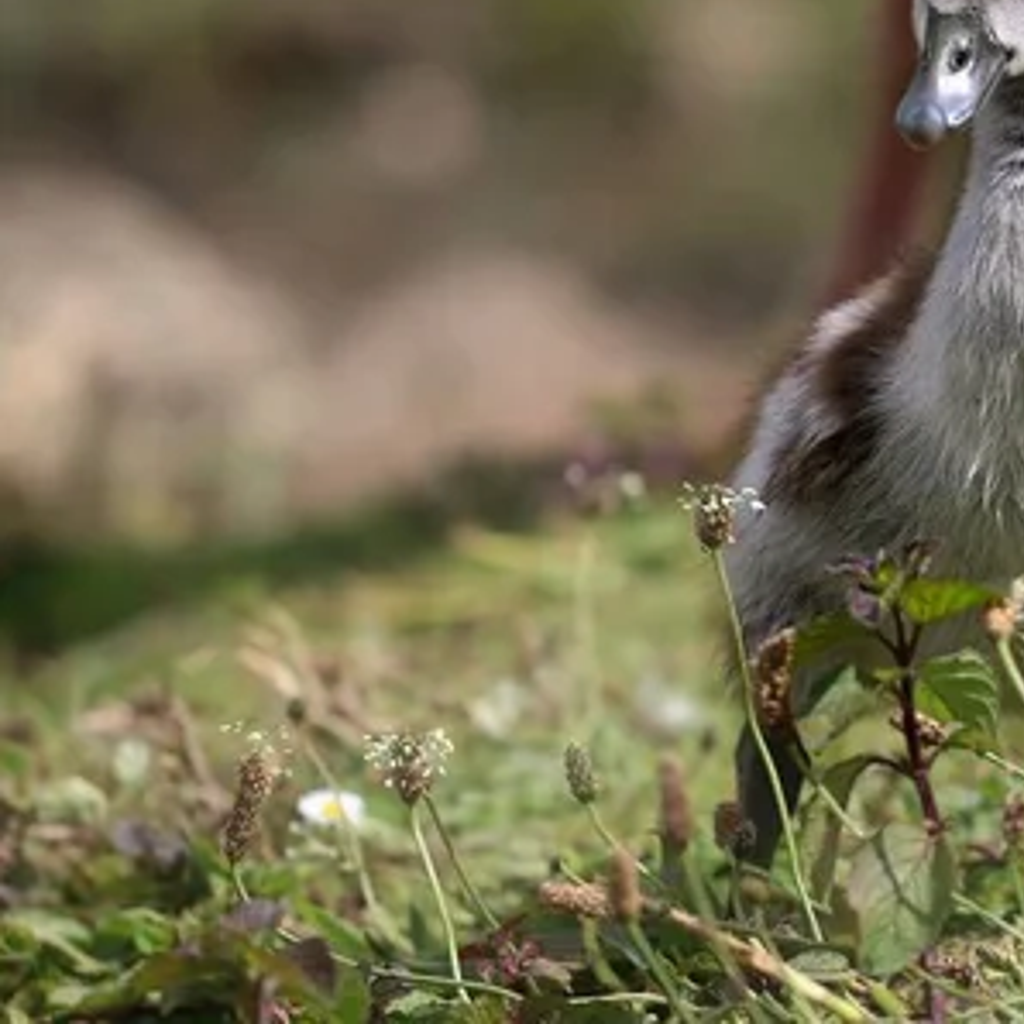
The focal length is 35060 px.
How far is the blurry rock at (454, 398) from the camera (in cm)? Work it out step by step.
Edge pixels: (298, 448), (655, 357)
Actual span ≈ 10.5 cm
Span in the image = sqrt((655 - 298)^2 + (448 - 357)^2) = 368 px
Depth = focal length * actual span / span in the image = 35060 * 10.5 / 368 = 1000.4 cm
